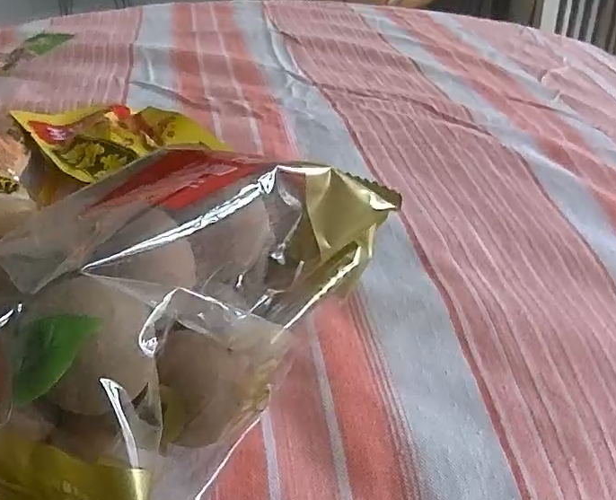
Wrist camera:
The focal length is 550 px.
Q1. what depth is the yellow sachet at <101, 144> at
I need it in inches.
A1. 7.8 inches

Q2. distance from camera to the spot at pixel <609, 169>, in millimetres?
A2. 256 millimetres

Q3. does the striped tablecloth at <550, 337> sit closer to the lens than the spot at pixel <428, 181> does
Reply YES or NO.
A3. YES

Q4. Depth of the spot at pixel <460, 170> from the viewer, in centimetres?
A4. 22.6 centimetres

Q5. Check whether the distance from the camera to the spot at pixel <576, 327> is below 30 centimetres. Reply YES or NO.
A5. YES

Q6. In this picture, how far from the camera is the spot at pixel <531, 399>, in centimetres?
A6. 13.4 centimetres

